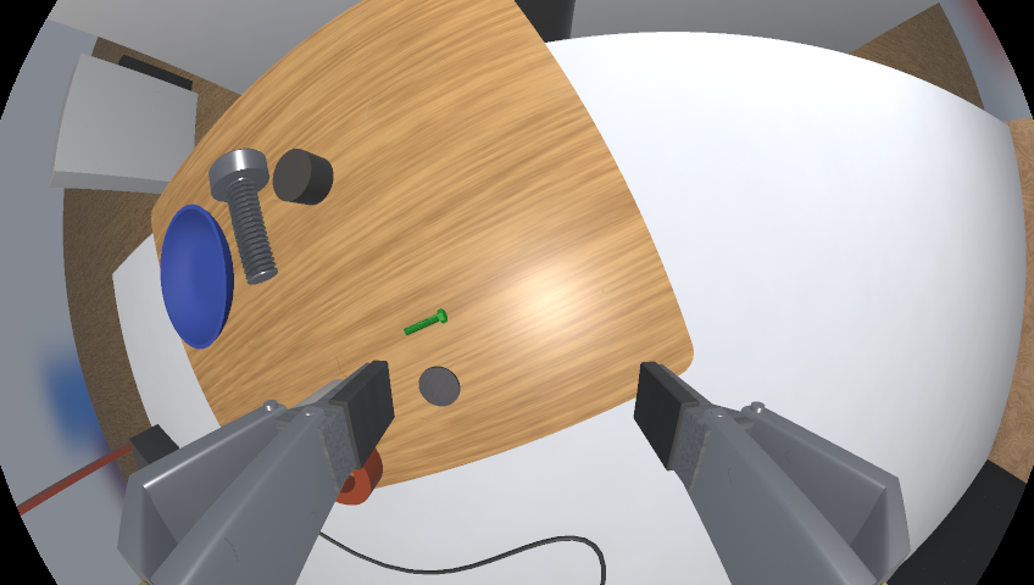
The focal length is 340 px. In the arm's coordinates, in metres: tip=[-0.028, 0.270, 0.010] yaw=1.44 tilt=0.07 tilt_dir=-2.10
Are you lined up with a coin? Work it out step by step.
Coin: at (439, 386)
Where the gripper would land: (519, 364)
Gap right in the picture ≈ -0.041 m
Gap up in the picture ≈ -0.013 m
Picture right, in the arm's axes = (cos(yaw), sin(yaw)) = (cos(1.44), sin(1.44)) = (0.130, 0.991)
Picture up, in the arm's axes = (-sin(yaw), cos(yaw)) = (-0.991, 0.130)
Move = gap right × picture right + gap up × picture up = -0.041 × (0.130, 0.991) + (-0.013) × (-0.991, 0.130) = (0.008, -0.042) m
New position = tip + move = (-0.028, 0.270) + (0.008, -0.042) = (-0.020, 0.228) m
Length of the move = √(0.008² + (-0.042)²) = 0.043 m
Lined up (within 0.02 m)? 0.043 ≥ 0.02, so no
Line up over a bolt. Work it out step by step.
Bolt: at (427, 322)
Where the gripper would land: (519, 364)
Gap right in the picture ≈ -0.044 m
Gap up in the picture ≈ 0.021 m
Picture right, in the arm's axes = (cos(yaw), sin(yaw)) = (cos(1.44), sin(1.44)) = (0.130, 0.991)
Picture up, in the arm's axes = (-sin(yaw), cos(yaw)) = (-0.991, 0.130)
Move = gap right × picture right + gap up × picture up = -0.044 × (0.130, 0.991) + 0.021 × (-0.991, 0.130) = (-0.027, -0.041) m
New position = tip + move = (-0.028, 0.270) + (-0.027, -0.041) = (-0.055, 0.229) m
Length of the move = √((-0.027)² + (-0.041)²) = 0.049 m
Lined up before moving (within 0.02 m)? 0.049 ≥ 0.02, so no
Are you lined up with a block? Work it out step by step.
Block: at (165, 439)
Where the gripper would land: (519, 364)
Gap right in the picture ≈ -0.377 m
Gap up in the picture ≈ -0.127 m
Picture right, in the arm's axes = (cos(yaw), sin(yaw)) = (cos(1.44), sin(1.44)) = (0.130, 0.991)
Picture up, in the arm's axes = (-sin(yaw), cos(yaw)) = (-0.991, 0.130)
Move = gap right × picture right + gap up × picture up = -0.377 × (0.130, 0.991) + (-0.127) × (-0.991, 0.130) = (0.077, -0.390) m
New position = tip + move = (-0.028, 0.270) + (0.077, -0.390) = (0.049, -0.120) m
Length of the move = √(0.077² + (-0.390)²) = 0.398 m
Lined up (within 0.02 m)? 0.398 ≥ 0.02, so no
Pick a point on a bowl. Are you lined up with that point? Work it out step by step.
Bowl: at (196, 276)
Where the gripper would land: (519, 364)
Gap right in the picture ≈ -0.234 m
Gap up in the picture ≈ 0.045 m
Picture right, in the arm's axes = (cos(yaw), sin(yaw)) = (cos(1.44), sin(1.44)) = (0.130, 0.991)
Picture up, in the arm's axes = (-sin(yaw), cos(yaw)) = (-0.991, 0.130)
Move = gap right × picture right + gap up × picture up = -0.234 × (0.130, 0.991) + 0.045 × (-0.991, 0.130) = (-0.075, -0.226) m
New position = tip + move = (-0.028, 0.270) + (-0.075, -0.226) = (-0.103, 0.044) m
Length of the move = √((-0.075)² + (-0.226)²) = 0.238 m
Lined up (within 0.02 m)? 0.238 ≥ 0.02, so no
